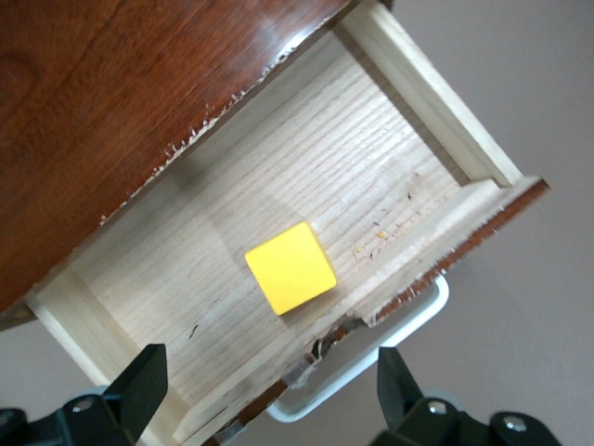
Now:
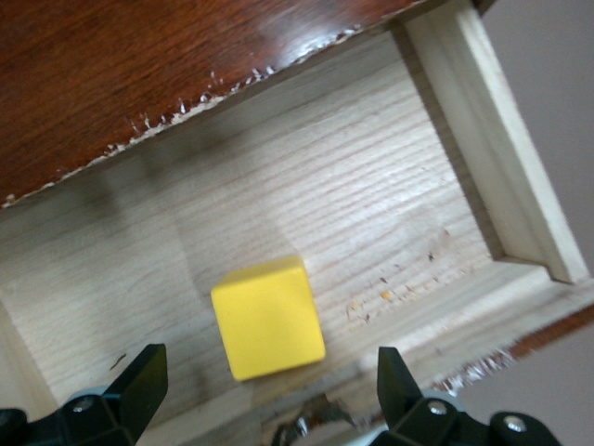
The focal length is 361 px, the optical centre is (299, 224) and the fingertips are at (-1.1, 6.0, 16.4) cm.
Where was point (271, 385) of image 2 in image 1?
[308, 319]
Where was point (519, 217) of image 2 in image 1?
[463, 147]
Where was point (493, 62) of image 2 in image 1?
[405, 37]
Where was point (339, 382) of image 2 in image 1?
[354, 303]
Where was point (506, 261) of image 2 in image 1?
[469, 184]
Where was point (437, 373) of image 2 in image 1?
[418, 273]
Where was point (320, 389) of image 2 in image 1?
[342, 311]
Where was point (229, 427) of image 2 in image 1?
[282, 353]
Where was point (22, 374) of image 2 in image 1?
[131, 353]
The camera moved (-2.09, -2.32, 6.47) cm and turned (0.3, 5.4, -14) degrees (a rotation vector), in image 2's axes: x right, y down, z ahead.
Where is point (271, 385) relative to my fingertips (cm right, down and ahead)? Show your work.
Match in image 1: (308, 319)
Lens distortion: small
Corrected for the turn = (308, 319) rotated by (-0.3, -5.4, 14) degrees = (251, 317)
Disparity in y = 317 - 385 = -68 px
Pixels from centre = 317 - 224 = 93 px
Depth = (focal length * move down - pixels from centre * move ahead) / disparity = (361 * (-2.32) - 93 * 6.47) / (-68) = (-837.52 - 601.71) / (-68) = -1439.23 / (-68) = 21.2 cm
Right of the camera = (x - centre x) * depth / focal length = (271 - 299) * 21.2 / 361 = -1.6 cm
Down from the camera = (y - centre y) * depth / focal length = (385 - 224) * 21.2 / 361 = 9.5 cm
From the fingertips = (right, down, depth) - fingertips = (-1.6, 9.5, 21.2) - (-1.1, 6.0, 16.4) = (-0.5, 3.5, 4.8) cm
Would the fingertips close on that exact spot? no
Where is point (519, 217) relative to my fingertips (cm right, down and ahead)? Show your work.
Match in image 1: (463, 147)
Lens distortion: small
Corrected for the turn = (463, 147) rotated by (-0.3, -5.4, 14) degrees = (436, 188)
Disparity in x = 436 - 519 = -83 px
Pixels from centre = 436 - 299 = 137 px
Depth = (focal length * move right - pixels from centre * move ahead) / disparity = (361 * (-2.09) - 137 * 6.47) / (-83) = (-754.49 - 886.39) / (-83) = -1640.88 / (-83) = 19.8 cm
Right of the camera = (x - centre x) * depth / focal length = (519 - 299) * 19.8 / 361 = 12.1 cm
Down from the camera = (y - centre y) * depth / focal length = (217 - 224) * 19.8 / 361 = -0.4 cm
From the fingertips = (right, down, depth) - fingertips = (12.1, -0.4, 19.8) - (-1.1, 6.0, 16.4) = (13.2, -6.4, 3.4) cm
Would the fingertips close on that exact spot? no
